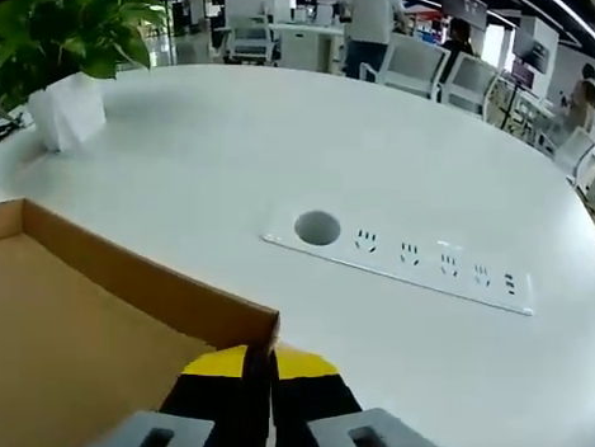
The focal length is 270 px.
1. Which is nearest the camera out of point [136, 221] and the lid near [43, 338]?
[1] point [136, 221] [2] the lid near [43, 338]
[2] the lid near [43, 338]
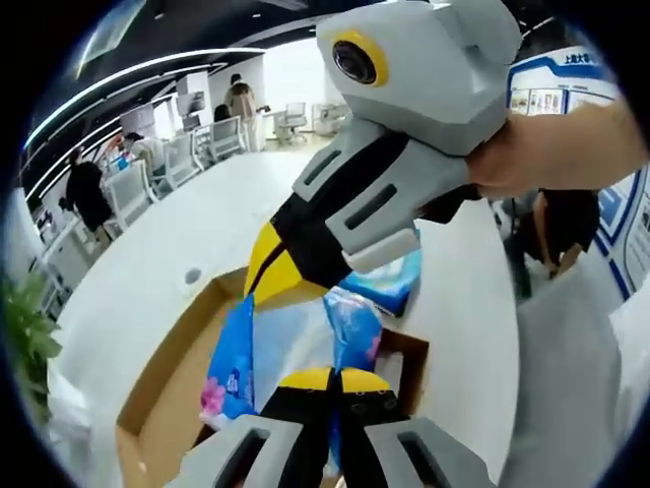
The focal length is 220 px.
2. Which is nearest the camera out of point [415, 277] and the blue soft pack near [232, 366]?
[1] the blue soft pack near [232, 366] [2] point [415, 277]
[1] the blue soft pack near [232, 366]
